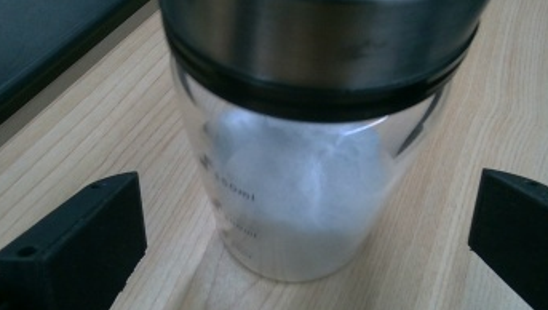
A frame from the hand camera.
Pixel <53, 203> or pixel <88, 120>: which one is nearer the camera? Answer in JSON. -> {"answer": "pixel <53, 203>"}
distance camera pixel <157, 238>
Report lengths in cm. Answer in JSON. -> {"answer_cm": 12.7}
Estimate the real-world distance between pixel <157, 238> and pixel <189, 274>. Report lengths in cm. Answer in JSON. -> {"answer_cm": 1.8}
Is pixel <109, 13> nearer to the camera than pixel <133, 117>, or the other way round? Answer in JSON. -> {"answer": "pixel <133, 117>"}
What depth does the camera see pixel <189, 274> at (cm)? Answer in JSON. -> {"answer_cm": 12.0}
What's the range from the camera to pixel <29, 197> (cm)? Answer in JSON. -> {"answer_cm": 13.4}
